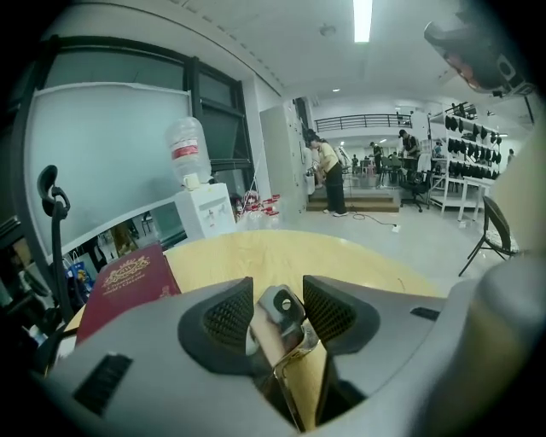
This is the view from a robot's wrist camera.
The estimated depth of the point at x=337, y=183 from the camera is 195.4 centimeters.
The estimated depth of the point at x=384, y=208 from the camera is 185.2 centimeters.
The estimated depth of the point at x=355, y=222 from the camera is 170.9 centimeters.
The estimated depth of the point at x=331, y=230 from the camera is 160.8 centimeters.
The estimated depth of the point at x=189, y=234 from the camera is 84.5 centimeters.
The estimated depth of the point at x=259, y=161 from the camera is 191.8 centimeters.
